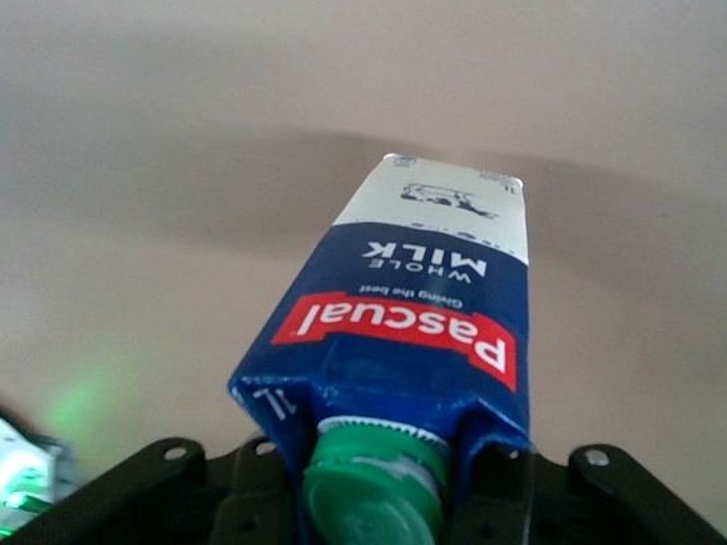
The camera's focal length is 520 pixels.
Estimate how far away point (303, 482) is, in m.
0.104
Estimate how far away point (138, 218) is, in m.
0.432
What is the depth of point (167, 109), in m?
0.391
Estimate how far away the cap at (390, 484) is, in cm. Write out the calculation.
Physical size: about 2.9 cm
Edge pixels: (303, 484), (446, 484)
Apparent size = 446 - 303 = 143 px
Distance = focal length * physical size / apparent size = 520 * 2.9 / 143 = 10.5 cm
